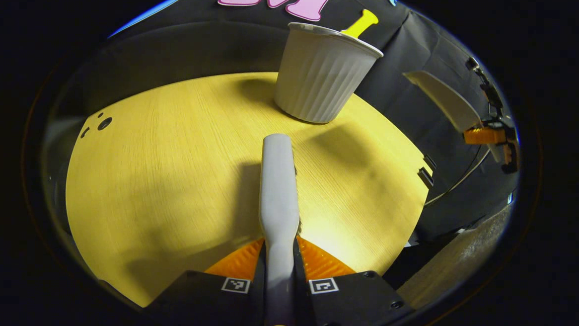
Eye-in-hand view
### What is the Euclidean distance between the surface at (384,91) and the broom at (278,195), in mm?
About 880 mm.

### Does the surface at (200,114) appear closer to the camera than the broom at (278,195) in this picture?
No.

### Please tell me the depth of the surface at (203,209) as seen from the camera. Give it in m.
About 0.179 m.

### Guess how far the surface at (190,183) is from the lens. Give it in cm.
About 19.5 cm.

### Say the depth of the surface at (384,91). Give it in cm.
About 66.0 cm.

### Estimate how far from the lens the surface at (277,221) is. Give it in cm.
About 11.7 cm.

